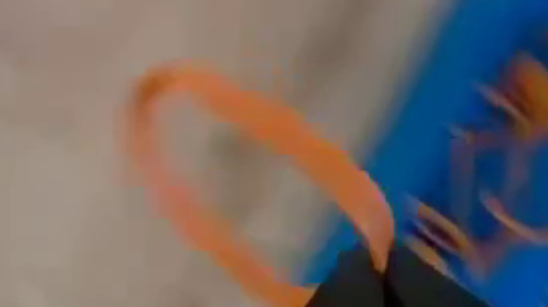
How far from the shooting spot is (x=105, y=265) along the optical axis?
0.221m

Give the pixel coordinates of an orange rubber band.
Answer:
(235,173)

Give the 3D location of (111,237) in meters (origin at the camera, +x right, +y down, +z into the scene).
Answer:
(-0.053, 0.028, 0.216)

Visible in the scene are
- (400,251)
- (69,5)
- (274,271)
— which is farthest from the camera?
(274,271)

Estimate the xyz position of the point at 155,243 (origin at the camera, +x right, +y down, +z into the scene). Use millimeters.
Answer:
(-39, 30, 219)

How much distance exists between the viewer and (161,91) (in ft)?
0.650

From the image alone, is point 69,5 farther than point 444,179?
No

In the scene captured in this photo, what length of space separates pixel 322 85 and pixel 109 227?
83mm

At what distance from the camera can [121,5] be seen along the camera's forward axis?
18.7 centimetres

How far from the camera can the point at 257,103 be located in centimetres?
20.3

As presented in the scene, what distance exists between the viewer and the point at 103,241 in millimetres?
217

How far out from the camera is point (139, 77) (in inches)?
7.70

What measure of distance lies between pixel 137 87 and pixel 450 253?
120mm

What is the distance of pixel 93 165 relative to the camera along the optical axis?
0.205m

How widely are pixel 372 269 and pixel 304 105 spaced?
0.385 ft

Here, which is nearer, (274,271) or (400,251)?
(400,251)

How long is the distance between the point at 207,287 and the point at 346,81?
0.287 ft

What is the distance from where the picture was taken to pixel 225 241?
0.222 meters
